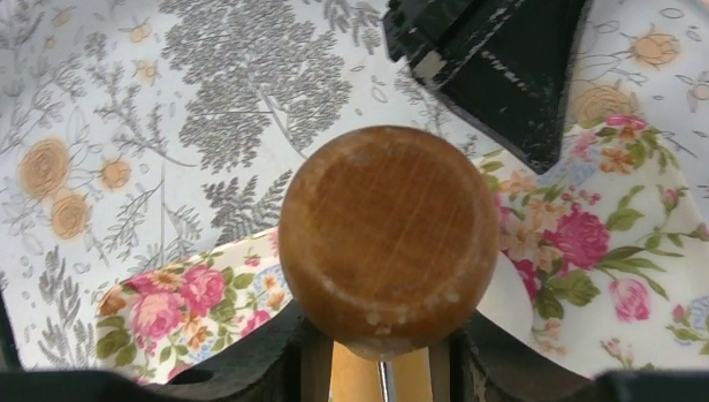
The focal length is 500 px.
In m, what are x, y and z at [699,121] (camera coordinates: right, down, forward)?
(0.157, -0.036, 0.218)

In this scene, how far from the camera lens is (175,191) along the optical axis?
294 millimetres

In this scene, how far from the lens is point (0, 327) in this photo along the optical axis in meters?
0.312

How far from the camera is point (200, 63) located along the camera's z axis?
0.311 meters

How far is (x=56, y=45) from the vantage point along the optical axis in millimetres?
350

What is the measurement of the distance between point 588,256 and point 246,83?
0.681 ft

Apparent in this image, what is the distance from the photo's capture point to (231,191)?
0.929ft

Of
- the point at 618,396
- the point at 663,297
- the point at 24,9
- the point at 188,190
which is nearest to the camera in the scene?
the point at 618,396

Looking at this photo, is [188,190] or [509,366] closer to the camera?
[509,366]

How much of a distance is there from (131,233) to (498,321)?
0.214m

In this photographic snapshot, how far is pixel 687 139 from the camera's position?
0.716 ft

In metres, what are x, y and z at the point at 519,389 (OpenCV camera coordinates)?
(0.023, 0.026, 0.066)

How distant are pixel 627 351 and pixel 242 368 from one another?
0.610 ft

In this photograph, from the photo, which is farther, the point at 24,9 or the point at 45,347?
the point at 24,9

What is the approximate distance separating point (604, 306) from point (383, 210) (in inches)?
6.59

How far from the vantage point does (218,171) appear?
28.9 centimetres

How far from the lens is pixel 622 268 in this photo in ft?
0.693
